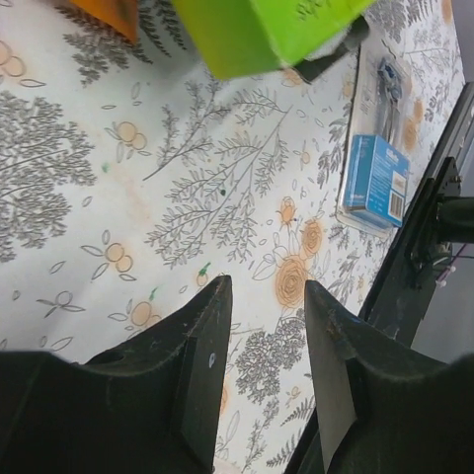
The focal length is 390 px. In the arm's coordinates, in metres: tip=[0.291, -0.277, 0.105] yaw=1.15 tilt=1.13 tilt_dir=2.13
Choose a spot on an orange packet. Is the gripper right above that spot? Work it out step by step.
Orange packet: at (123, 15)
Going straight down, the gripper lands at: (145, 270)
Error right in the image: about -0.017 m
Error up in the image: about 0.124 m
Image right, in the arm's axes = (cos(yaw), sin(yaw)) = (cos(1.15), sin(1.15)) = (0.408, 0.913)
Image up, in the arm's axes = (-sin(yaw), cos(yaw)) = (-0.913, 0.408)
Move = error right * image right + error up * image up = -0.017 * (0.408, 0.913) + 0.124 * (-0.913, 0.408) = (-0.120, 0.035) m
Goal = tip + move = (0.291, -0.277) + (-0.120, 0.035) = (0.171, -0.242) m
Distance to move = sqrt((-0.120)^2 + 0.035^2) = 0.125 m
Lined up (within 0.02 m)? 0.125 >= 0.02, so no
